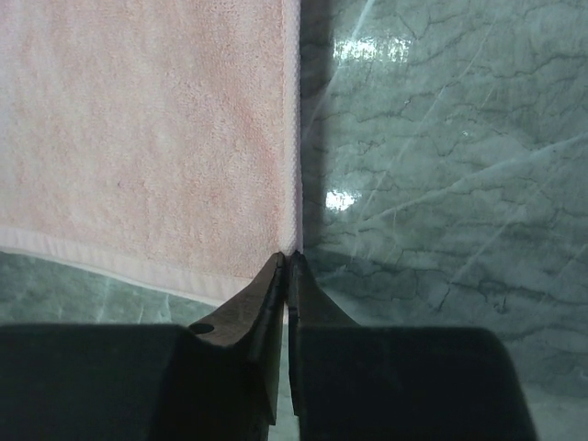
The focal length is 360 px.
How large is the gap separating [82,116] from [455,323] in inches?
7.65

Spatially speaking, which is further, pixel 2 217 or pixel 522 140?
pixel 2 217

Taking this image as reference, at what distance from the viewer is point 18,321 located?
29.4cm

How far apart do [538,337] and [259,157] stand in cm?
11.9

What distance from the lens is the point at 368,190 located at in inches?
5.24

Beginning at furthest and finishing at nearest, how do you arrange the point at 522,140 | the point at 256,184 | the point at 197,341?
the point at 256,184 > the point at 522,140 > the point at 197,341

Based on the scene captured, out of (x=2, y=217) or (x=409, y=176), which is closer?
(x=409, y=176)

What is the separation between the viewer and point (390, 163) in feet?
0.416

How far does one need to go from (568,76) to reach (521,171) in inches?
1.10

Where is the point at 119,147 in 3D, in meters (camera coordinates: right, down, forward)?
(-0.088, -0.035, 0.175)

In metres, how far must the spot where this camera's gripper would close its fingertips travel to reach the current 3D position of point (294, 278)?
0.037

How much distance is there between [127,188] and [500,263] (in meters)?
0.168

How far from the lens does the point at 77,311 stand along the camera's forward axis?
24.9 centimetres

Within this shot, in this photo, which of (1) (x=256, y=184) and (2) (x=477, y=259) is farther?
(1) (x=256, y=184)

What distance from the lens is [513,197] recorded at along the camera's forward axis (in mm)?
113

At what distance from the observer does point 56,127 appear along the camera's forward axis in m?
0.189

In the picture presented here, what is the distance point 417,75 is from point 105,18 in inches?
5.29

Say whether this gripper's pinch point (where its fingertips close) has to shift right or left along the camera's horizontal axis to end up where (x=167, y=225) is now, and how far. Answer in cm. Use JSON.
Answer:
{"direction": "left", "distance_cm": 6.0}

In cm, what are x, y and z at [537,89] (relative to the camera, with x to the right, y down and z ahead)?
(6.8, -3.7, 10.3)

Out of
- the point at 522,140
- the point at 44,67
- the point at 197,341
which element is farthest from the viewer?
the point at 44,67

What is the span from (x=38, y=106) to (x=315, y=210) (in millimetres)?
163

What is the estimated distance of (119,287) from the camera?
219mm

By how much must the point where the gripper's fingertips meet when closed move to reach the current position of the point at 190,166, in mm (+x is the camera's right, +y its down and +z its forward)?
(-44, -42, 11)

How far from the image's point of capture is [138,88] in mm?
159

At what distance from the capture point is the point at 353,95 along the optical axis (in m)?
0.126

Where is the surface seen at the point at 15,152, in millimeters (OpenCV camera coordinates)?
(-169, -39, 211)

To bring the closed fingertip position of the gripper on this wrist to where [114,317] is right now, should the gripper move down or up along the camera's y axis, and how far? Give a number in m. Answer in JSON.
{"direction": "down", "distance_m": 0.045}
